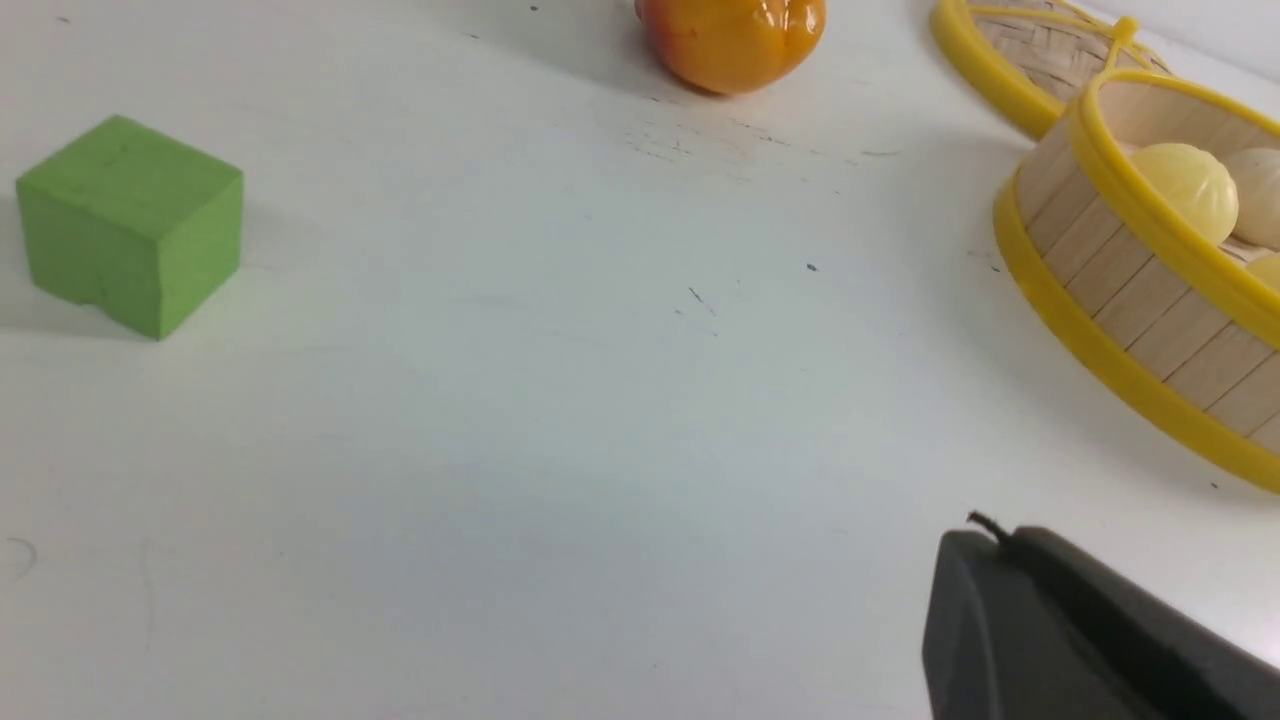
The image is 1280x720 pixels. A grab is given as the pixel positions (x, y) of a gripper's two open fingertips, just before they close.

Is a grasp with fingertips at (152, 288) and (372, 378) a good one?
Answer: No

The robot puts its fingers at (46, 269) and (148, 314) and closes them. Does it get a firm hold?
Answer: No

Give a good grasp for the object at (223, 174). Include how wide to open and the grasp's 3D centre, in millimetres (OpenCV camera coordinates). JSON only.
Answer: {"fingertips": [[12, 234], [241, 294]], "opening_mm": 52, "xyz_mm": [-126, -26, 221]}

